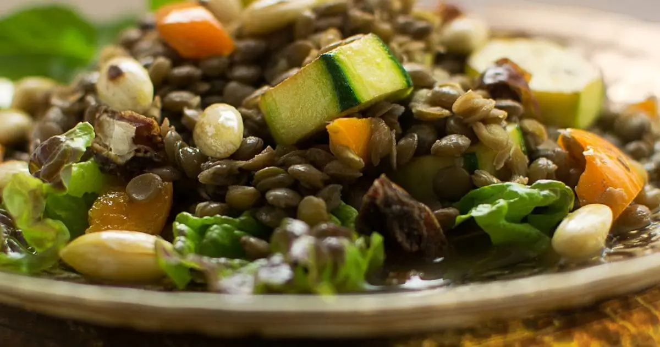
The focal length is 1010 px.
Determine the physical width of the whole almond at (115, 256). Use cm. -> 1.1 cm.
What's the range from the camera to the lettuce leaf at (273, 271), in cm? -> 19.8 cm.
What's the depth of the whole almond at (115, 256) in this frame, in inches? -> 8.3 in.
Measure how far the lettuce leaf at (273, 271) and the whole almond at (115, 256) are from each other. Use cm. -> 3.7 cm.
